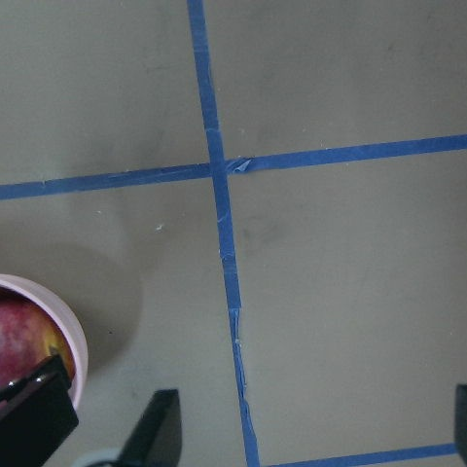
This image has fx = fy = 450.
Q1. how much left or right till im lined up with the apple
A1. left: 0.169 m

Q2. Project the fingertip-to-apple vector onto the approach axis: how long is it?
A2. 0.100 m

